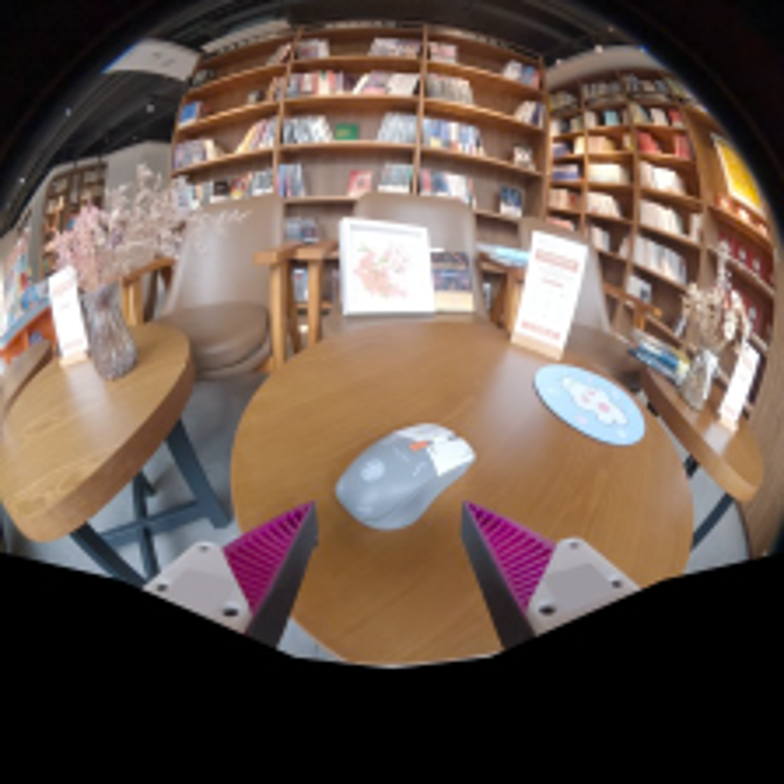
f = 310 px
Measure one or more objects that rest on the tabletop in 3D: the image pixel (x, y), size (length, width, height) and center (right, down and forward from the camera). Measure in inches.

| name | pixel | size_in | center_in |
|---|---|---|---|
| gray computer mouse | [397, 477] | [4.3, 2.3, 1.5] | [0.5, 2.6, 9.5] |

